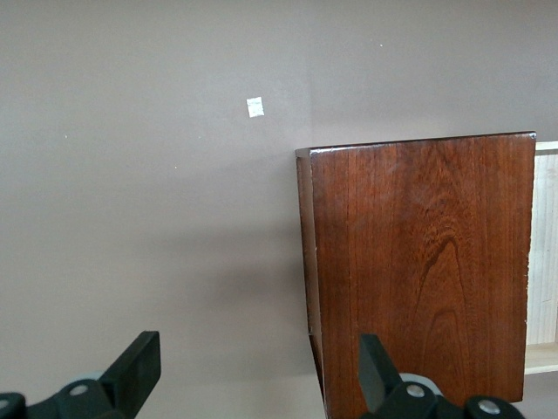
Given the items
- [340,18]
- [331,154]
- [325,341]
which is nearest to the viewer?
[331,154]

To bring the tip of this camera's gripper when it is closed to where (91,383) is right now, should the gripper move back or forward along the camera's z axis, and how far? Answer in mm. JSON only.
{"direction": "back", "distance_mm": 50}

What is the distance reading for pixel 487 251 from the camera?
0.39 m

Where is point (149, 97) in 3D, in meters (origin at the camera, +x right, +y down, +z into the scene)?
(-0.214, -0.188, 0.544)

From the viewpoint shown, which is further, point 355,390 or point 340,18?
point 340,18

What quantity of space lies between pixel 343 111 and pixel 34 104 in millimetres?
500

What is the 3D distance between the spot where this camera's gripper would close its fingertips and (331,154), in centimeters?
24.4

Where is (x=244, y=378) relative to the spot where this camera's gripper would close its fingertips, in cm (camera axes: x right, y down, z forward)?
(-6.0, 25.0, 47.2)

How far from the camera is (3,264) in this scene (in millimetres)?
580

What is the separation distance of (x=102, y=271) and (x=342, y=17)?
58.7 cm

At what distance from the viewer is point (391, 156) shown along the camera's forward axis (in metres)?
0.37

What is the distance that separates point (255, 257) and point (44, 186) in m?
0.38

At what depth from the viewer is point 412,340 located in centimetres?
40.8

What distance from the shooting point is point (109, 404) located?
0.11 metres

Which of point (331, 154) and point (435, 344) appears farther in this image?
point (435, 344)

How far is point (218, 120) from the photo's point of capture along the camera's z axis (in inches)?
21.86

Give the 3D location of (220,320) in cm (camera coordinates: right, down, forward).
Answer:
(-11.2, 19.6, 61.4)

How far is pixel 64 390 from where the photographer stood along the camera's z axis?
10.8 cm

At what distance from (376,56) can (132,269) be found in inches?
21.63

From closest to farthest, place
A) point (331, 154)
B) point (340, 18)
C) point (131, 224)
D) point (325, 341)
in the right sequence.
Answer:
point (331, 154) → point (325, 341) → point (340, 18) → point (131, 224)

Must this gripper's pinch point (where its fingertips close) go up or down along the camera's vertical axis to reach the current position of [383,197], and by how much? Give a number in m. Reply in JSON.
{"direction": "up", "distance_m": 0.079}

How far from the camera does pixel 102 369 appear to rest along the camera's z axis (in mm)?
620

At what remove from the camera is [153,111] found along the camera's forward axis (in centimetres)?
54.8

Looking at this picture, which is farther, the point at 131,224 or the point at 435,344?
the point at 131,224

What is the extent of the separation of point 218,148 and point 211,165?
3.0 cm

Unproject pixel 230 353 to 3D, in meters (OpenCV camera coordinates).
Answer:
(-0.095, 0.260, 0.626)

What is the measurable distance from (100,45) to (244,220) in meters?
0.36
